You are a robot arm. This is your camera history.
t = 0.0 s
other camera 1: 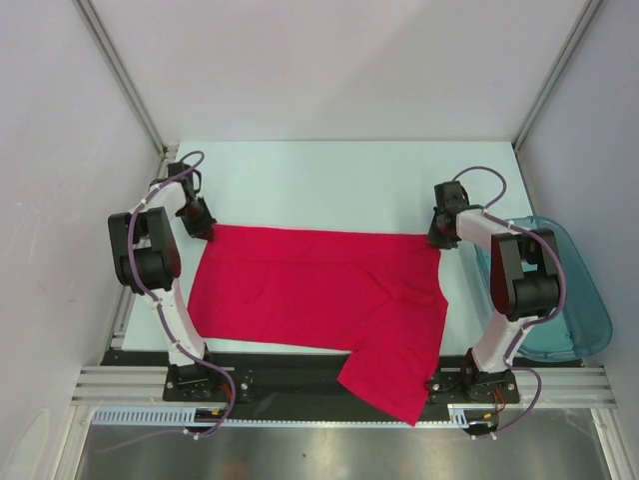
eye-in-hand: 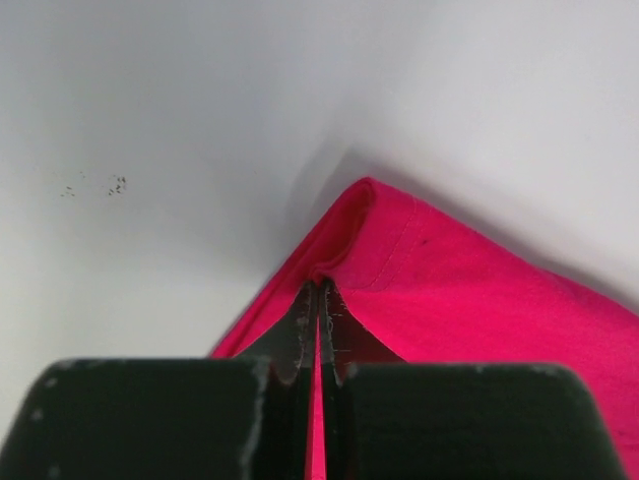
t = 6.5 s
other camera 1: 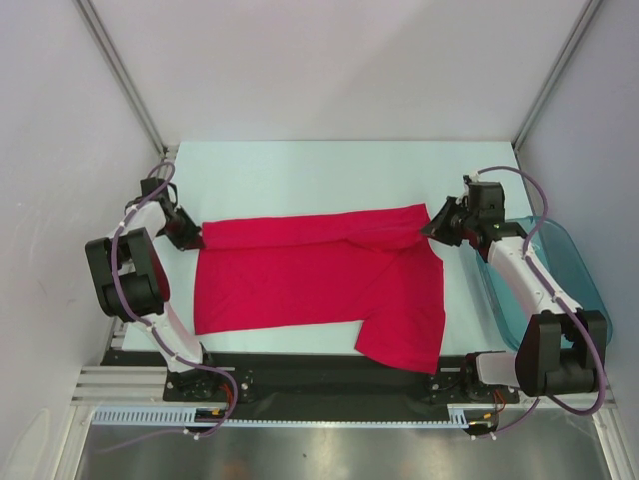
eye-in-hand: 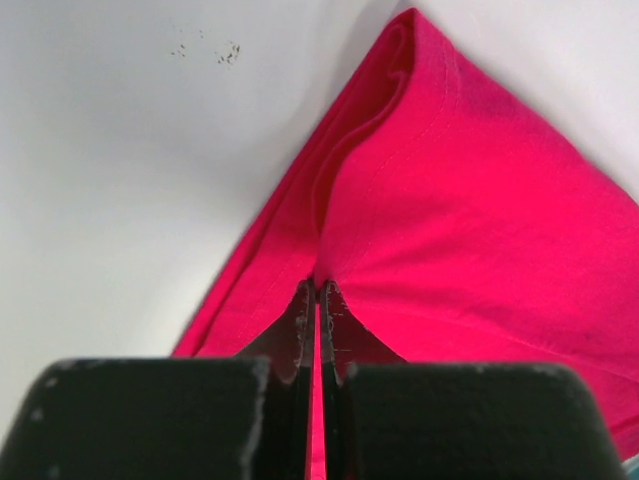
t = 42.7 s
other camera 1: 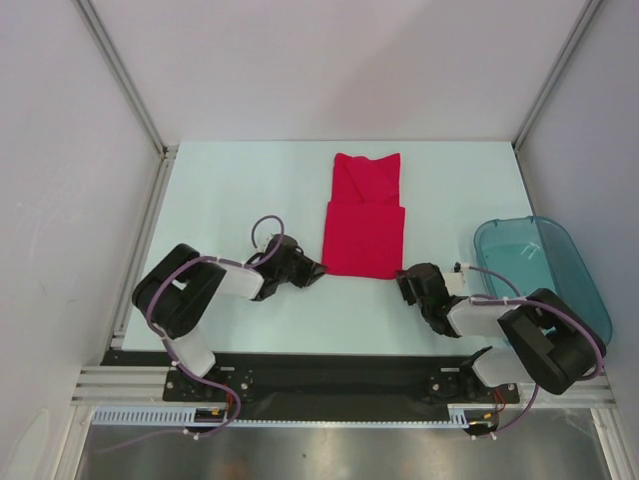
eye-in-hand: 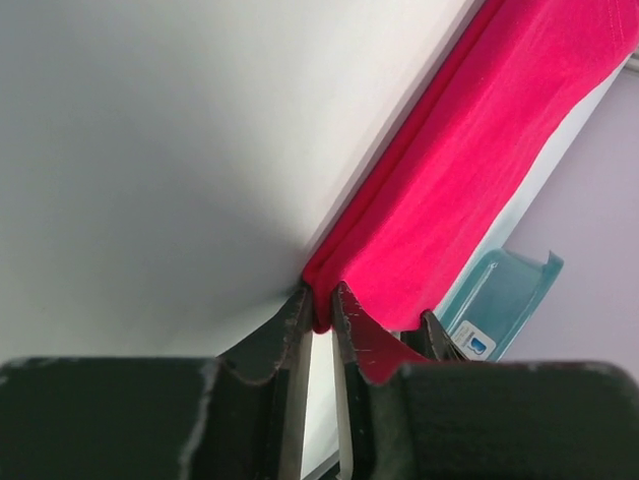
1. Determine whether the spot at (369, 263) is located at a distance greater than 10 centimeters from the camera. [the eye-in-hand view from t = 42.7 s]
Yes
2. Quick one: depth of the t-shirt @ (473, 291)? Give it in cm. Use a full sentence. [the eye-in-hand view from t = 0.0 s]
The distance from the camera to the t-shirt @ (473, 291) is 15.4 centimeters.
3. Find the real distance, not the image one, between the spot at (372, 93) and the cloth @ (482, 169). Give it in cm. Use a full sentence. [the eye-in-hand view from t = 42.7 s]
The Euclidean distance from the spot at (372, 93) to the cloth @ (482, 169) measures 14.4 centimeters.
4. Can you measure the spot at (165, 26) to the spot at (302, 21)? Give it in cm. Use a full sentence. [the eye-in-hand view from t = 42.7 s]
The segment joining the spot at (165, 26) and the spot at (302, 21) has a length of 3.1 centimeters.
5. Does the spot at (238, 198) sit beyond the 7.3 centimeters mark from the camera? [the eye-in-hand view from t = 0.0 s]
Yes
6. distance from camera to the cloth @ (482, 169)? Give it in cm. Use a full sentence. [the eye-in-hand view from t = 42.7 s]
The estimated depth of the cloth @ (482, 169) from the camera is 23.8 centimeters.
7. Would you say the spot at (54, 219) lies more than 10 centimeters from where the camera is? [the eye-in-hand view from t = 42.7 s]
No
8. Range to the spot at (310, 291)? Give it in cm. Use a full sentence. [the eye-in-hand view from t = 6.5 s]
In camera coordinates, the spot at (310, 291) has a depth of 13.1 centimeters.
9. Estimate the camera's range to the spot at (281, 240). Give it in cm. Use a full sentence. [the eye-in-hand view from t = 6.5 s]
The range from the camera to the spot at (281, 240) is 16.8 centimeters.
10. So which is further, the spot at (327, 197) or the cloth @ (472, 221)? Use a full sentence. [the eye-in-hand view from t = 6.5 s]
Comparing the cloth @ (472, 221) and the spot at (327, 197), the more distant object is the cloth @ (472, 221).
